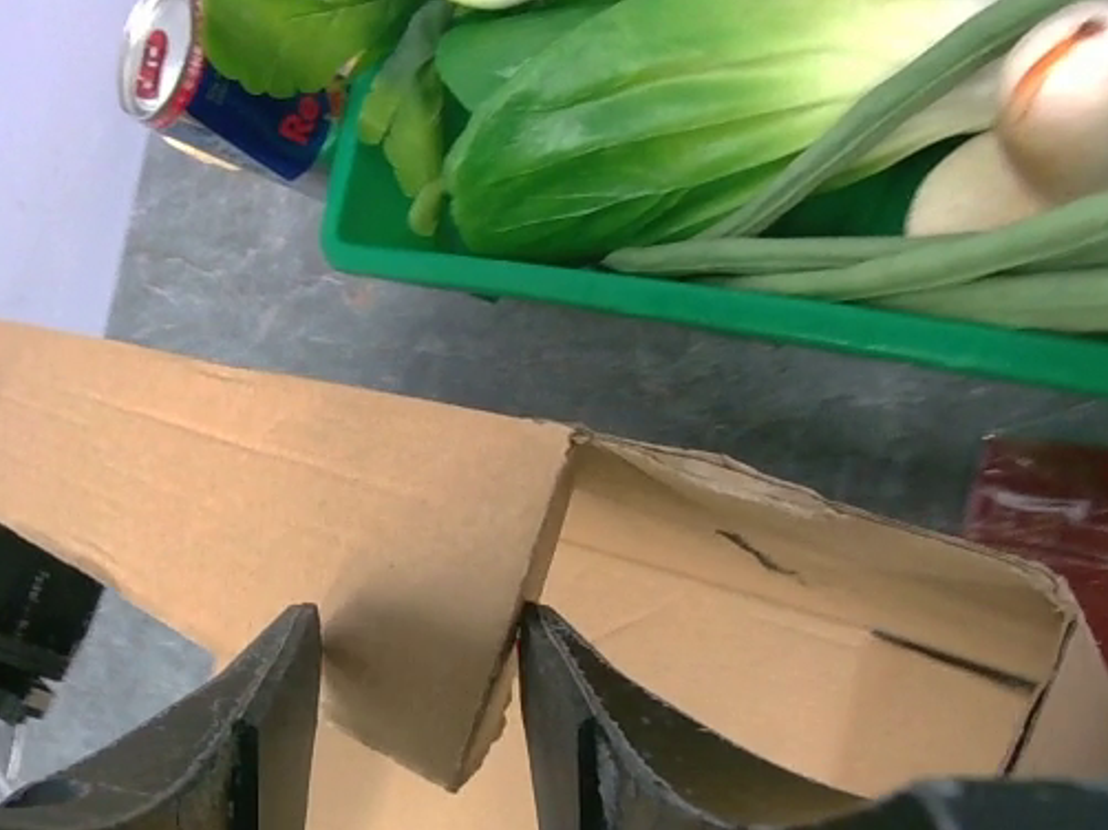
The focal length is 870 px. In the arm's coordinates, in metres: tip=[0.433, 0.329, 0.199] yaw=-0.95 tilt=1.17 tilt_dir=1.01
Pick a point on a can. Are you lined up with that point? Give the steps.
Can: at (235, 129)
Where the gripper would land, going straight down: (415, 623)
Gap right in the image ≈ -0.158 m
Gap up in the image ≈ 0.194 m
Image right, in the arm's axes = (cos(yaw), sin(yaw)) = (cos(-0.95), sin(-0.95)) = (0.582, -0.813)
Image up, in the arm's axes = (-sin(yaw), cos(yaw)) = (0.813, 0.582)
Move = gap right * image right + gap up * image up = -0.158 * (0.582, -0.813) + 0.194 * (0.813, 0.582) = (0.066, 0.241) m
New position = tip + move = (0.433, 0.329) + (0.066, 0.241) = (0.499, 0.570) m
Length of the move = sqrt(0.066^2 + 0.241^2) = 0.250 m
Lined up (within 0.02 m)? 0.250 >= 0.02, so no
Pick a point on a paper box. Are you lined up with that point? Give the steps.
Paper box: at (877, 654)
Where the gripper would land, going straight down: (415, 623)
Gap right in the image ≈ 0.026 m
Gap up in the image ≈ -0.009 m
Image right, in the arm's axes = (cos(yaw), sin(yaw)) = (cos(-0.95), sin(-0.95)) = (0.582, -0.813)
Image up, in the arm's axes = (-sin(yaw), cos(yaw)) = (0.813, 0.582)
Move = gap right * image right + gap up * image up = 0.026 * (0.582, -0.813) + (-0.009) * (0.813, 0.582) = (0.008, -0.026) m
New position = tip + move = (0.433, 0.329) + (0.008, -0.026) = (0.441, 0.303) m
Length of the move = sqrt(0.008^2 + (-0.026)^2) = 0.027 m
Lined up (within 0.02 m)? 0.027 >= 0.02, so no
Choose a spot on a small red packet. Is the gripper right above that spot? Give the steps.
Small red packet: at (1053, 504)
Where the gripper would land, going straight down: (415, 623)
Gap right in the image ≈ 0.076 m
Gap up in the image ≈ 0.032 m
Image right, in the arm's axes = (cos(yaw), sin(yaw)) = (cos(-0.95), sin(-0.95)) = (0.582, -0.813)
Image up, in the arm's axes = (-sin(yaw), cos(yaw)) = (0.813, 0.582)
Move = gap right * image right + gap up * image up = 0.076 * (0.582, -0.813) + 0.032 * (0.813, 0.582) = (0.070, -0.043) m
New position = tip + move = (0.433, 0.329) + (0.070, -0.043) = (0.503, 0.286) m
Length of the move = sqrt(0.070^2 + (-0.043)^2) = 0.082 m
Lined up (within 0.02 m)? 0.082 >= 0.02, so no
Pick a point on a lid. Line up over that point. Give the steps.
Lid: at (160, 62)
Where the gripper would land, going straight down: (415, 623)
Gap right in the image ≈ -0.165 m
Gap up in the image ≈ 0.210 m
Image right, in the arm's axes = (cos(yaw), sin(yaw)) = (cos(-0.95), sin(-0.95)) = (0.582, -0.813)
Image up, in the arm's axes = (-sin(yaw), cos(yaw)) = (0.813, 0.582)
Move = gap right * image right + gap up * image up = -0.165 * (0.582, -0.813) + 0.210 * (0.813, 0.582) = (0.075, 0.256) m
New position = tip + move = (0.433, 0.329) + (0.075, 0.256) = (0.508, 0.585) m
Length of the move = sqrt(0.075^2 + 0.256^2) = 0.267 m
Lined up to begin with (within 0.02 m)? 0.267 >= 0.02, so no
